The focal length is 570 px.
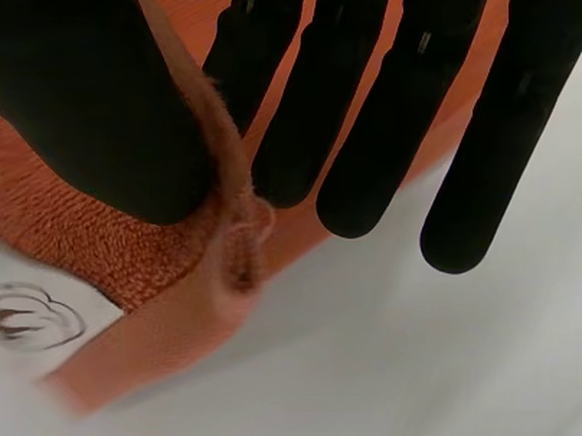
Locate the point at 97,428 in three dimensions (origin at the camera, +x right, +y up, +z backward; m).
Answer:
(-0.082, -0.089, -0.232)

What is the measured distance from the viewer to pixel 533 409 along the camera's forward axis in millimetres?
258

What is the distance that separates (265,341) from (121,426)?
7.1 cm

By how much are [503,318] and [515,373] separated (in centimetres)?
2.6

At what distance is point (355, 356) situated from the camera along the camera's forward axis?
0.818 feet

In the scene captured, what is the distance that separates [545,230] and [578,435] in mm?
96

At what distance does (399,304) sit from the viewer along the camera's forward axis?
0.832ft

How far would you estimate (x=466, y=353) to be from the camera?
0.839 feet

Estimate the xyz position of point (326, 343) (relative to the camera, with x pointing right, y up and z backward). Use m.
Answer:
(0.015, -0.055, -0.248)

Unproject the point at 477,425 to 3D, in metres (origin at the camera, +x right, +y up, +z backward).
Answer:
(0.085, -0.094, -0.254)

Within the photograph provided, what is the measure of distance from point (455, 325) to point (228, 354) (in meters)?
0.103

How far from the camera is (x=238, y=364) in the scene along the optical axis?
0.794 feet

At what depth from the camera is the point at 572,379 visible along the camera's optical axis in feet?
0.858

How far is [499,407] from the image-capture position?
256 mm

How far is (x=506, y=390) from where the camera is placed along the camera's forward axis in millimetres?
257

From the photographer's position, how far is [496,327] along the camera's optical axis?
25.8cm
